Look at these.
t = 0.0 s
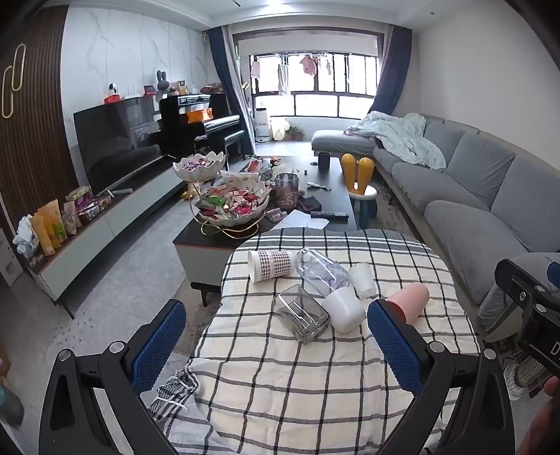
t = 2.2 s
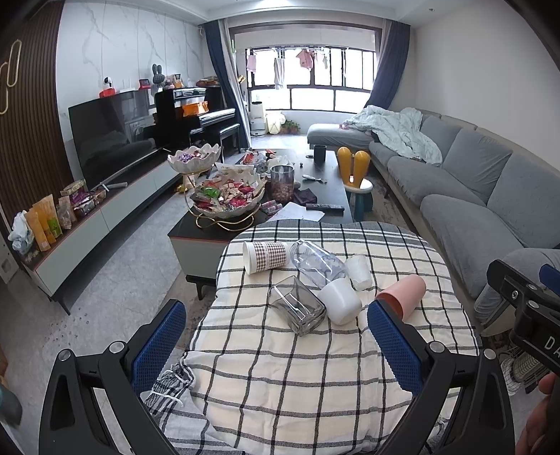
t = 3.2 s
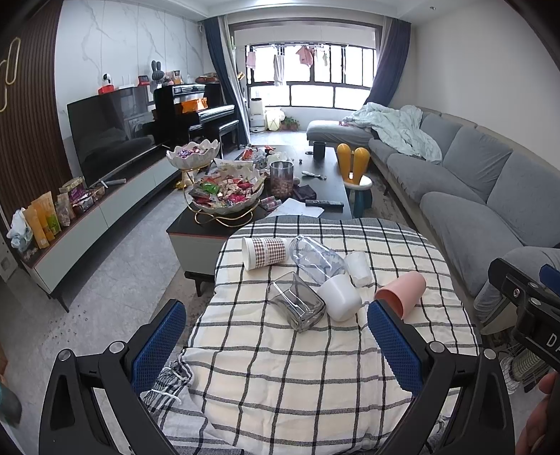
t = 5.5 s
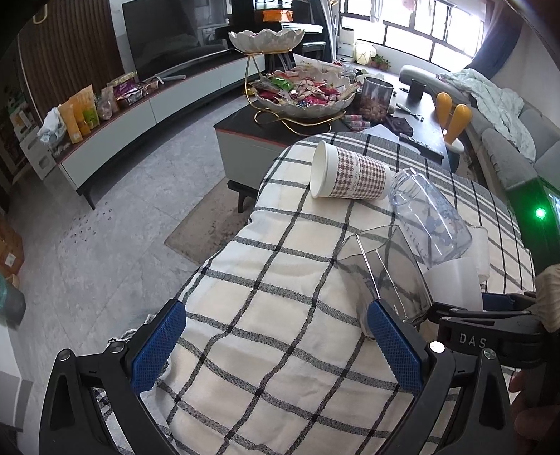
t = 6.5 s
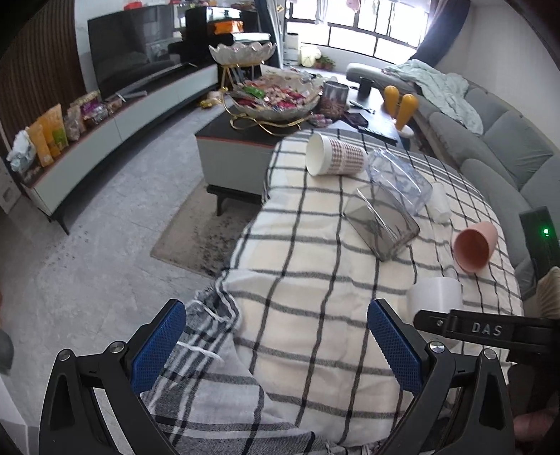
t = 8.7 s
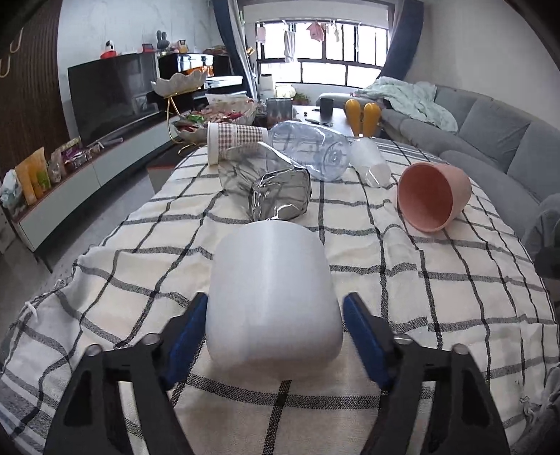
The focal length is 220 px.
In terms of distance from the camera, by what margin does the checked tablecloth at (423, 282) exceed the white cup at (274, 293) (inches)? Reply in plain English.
The front-to-back separation from the white cup at (274, 293) back to the checked tablecloth at (423, 282) is 2.7 inches.
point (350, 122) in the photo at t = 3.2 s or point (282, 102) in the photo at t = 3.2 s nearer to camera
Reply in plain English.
In the depth comparison of point (350, 122) in the photo at t = 3.2 s and point (282, 102) in the photo at t = 3.2 s, the closer one is point (350, 122) in the photo at t = 3.2 s.
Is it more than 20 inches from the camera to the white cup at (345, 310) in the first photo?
No
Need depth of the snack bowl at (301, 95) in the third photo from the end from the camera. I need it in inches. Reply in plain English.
The snack bowl at (301, 95) in the third photo from the end has a depth from the camera of 19.9 inches.
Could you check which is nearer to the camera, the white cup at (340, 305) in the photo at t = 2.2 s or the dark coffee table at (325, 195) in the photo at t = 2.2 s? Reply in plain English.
Comparing the white cup at (340, 305) in the photo at t = 2.2 s and the dark coffee table at (325, 195) in the photo at t = 2.2 s, the smaller distance from the camera belongs to the white cup.
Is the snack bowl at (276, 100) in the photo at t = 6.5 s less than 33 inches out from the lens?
Yes
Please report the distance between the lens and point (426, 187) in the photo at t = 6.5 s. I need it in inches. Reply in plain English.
Point (426, 187) in the photo at t = 6.5 s lies at roughly 11.4 inches from the camera.
